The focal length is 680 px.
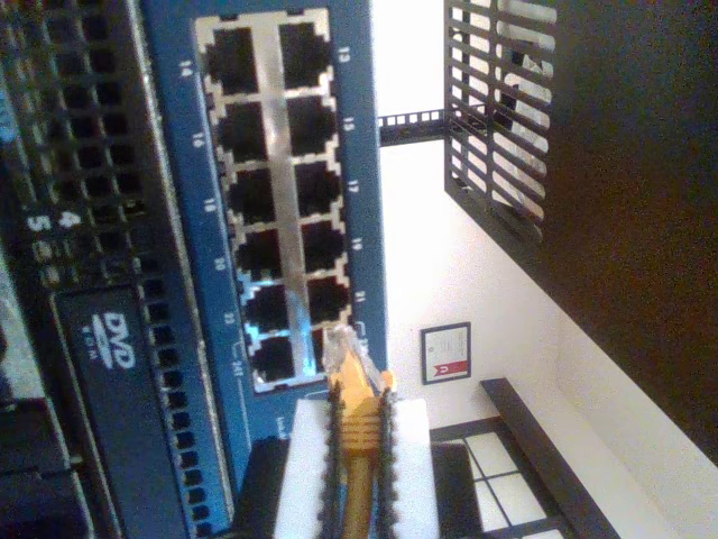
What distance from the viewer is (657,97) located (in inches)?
11.69

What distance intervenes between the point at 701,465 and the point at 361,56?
3.185 metres

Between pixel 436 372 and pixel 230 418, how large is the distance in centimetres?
434.6

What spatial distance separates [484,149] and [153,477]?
43.3cm

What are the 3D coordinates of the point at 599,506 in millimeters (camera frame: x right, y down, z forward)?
(1108, 1144, 3285)

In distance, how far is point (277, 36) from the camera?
0.448ft

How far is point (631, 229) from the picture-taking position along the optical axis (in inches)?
13.05

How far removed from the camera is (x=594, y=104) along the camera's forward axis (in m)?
0.349

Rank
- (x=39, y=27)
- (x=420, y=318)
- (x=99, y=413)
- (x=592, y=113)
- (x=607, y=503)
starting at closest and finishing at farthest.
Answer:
(x=39, y=27) → (x=99, y=413) → (x=592, y=113) → (x=607, y=503) → (x=420, y=318)

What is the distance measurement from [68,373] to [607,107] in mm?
283

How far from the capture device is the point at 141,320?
0.142 metres

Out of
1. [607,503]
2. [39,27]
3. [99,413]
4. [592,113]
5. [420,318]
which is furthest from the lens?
[420,318]

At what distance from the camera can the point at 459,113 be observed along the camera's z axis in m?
0.579

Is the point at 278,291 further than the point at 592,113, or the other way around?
the point at 592,113

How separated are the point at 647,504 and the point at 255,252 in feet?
11.737

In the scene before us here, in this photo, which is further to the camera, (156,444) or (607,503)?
(607,503)

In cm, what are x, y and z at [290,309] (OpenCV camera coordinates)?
(-1.8, 1.0, 16.3)

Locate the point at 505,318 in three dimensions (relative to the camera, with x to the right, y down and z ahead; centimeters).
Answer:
(86.3, 32.1, 427.3)

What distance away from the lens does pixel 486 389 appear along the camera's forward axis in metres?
4.519

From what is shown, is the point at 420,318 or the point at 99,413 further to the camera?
the point at 420,318

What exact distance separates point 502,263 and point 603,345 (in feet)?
12.147

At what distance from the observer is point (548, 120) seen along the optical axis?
1.332 feet

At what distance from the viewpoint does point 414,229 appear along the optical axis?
12.284 feet
